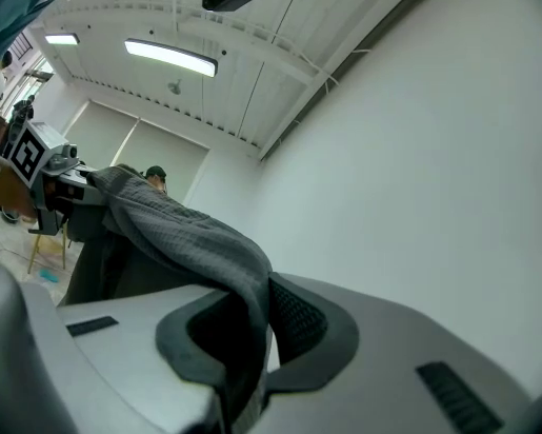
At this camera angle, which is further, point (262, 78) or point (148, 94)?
point (148, 94)

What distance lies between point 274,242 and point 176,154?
8.272ft

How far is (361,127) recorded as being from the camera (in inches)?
26.51

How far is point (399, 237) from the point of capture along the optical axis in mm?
403

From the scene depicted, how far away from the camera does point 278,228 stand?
1295mm

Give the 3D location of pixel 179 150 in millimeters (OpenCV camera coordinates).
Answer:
(-1696, -1204, 2504)

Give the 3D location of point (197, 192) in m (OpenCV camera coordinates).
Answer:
(-1.251, -0.402, 2.513)

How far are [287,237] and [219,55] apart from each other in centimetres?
195.4

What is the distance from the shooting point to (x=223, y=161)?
2.69m

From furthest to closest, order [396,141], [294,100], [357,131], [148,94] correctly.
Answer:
[148,94] → [294,100] → [357,131] → [396,141]

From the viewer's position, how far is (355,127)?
0.72 m

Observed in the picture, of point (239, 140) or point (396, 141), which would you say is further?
point (239, 140)

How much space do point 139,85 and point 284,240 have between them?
3418 mm

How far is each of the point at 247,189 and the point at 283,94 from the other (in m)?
1.66

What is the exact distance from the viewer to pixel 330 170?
846 millimetres

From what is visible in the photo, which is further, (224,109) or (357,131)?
(224,109)

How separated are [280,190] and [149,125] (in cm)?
293.8

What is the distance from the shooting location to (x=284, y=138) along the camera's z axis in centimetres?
215.7

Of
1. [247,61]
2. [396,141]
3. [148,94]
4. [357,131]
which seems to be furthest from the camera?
[148,94]

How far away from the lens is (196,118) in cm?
239.2

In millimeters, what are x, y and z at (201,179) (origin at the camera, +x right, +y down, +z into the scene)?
(-1204, -630, 2548)

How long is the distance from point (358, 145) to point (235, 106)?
197.1cm

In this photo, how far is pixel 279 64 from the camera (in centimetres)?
100.7
